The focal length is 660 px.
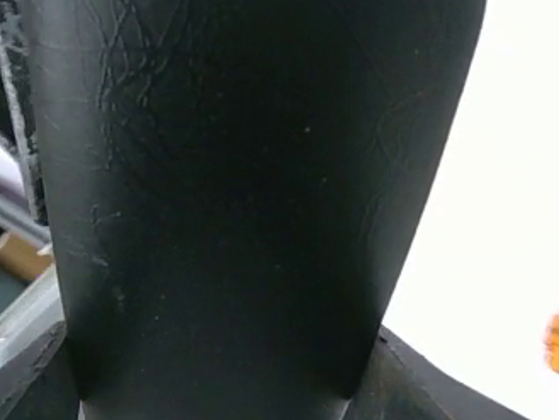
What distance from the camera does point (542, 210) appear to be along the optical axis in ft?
1.526

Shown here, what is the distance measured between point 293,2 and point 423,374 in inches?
2.50

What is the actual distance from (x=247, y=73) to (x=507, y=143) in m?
0.470

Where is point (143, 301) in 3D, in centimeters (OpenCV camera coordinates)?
(-2.3, 1.5, 10.8)

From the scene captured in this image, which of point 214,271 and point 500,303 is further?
point 500,303

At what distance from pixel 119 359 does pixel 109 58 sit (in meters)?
0.059

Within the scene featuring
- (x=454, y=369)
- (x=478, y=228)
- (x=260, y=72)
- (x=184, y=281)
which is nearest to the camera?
(x=260, y=72)

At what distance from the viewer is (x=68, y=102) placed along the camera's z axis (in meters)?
0.088

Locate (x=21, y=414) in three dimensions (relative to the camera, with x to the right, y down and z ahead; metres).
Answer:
(-0.038, 0.030, 0.092)

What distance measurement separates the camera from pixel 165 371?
11.9 cm

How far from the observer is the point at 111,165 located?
0.303 ft

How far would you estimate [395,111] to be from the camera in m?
0.091

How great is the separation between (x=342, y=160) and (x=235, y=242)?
0.020m

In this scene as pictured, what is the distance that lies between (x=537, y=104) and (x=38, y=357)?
484 mm

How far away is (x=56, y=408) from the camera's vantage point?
4.38 inches

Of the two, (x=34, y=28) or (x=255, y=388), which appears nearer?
(x=34, y=28)

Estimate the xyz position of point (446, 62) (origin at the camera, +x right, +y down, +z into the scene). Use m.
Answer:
(0.021, -0.019, 0.089)

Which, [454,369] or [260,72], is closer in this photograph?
[260,72]

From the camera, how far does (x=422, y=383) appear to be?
0.105 m

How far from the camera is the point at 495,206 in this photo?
0.492 meters

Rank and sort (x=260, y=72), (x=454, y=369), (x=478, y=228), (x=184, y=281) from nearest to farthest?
(x=260, y=72), (x=184, y=281), (x=454, y=369), (x=478, y=228)

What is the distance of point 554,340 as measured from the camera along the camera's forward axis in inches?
15.79
